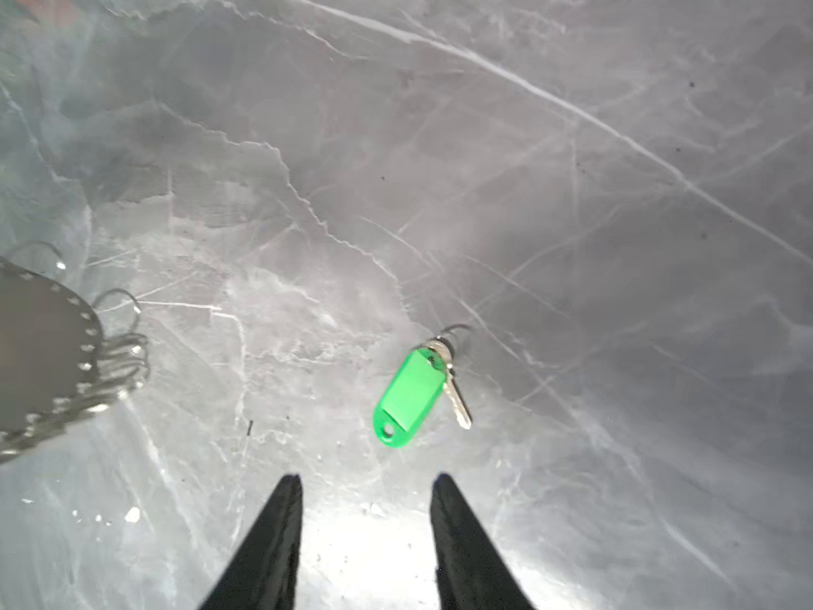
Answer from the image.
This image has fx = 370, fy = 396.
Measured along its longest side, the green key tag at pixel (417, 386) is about 5 centimetres.
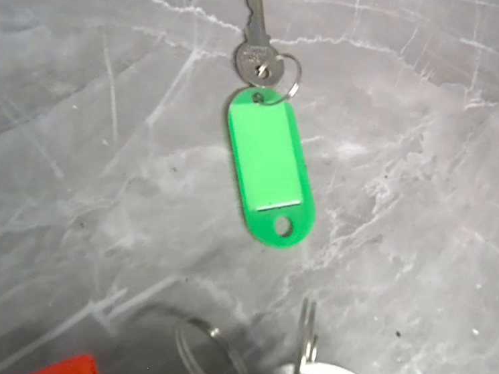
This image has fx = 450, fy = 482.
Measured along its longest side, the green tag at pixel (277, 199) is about 5 centimetres.
